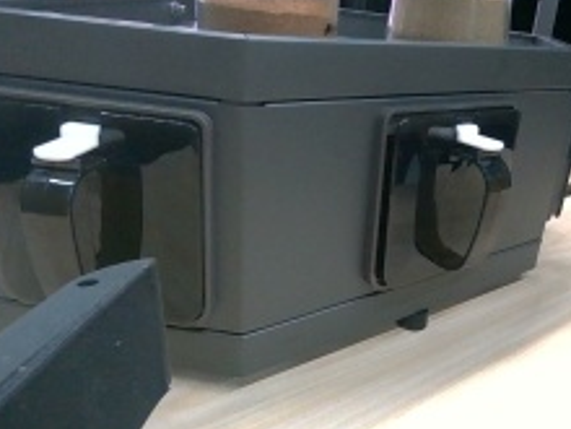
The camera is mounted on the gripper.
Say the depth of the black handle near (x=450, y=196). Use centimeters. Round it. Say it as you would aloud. Twenty-four centimetres
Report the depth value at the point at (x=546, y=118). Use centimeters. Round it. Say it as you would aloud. Twenty-eight centimetres
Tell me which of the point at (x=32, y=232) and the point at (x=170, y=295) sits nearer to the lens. The point at (x=32, y=232)
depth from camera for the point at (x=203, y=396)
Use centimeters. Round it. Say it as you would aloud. Twenty-three centimetres
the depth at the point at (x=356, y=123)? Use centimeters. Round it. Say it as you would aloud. Twenty-one centimetres
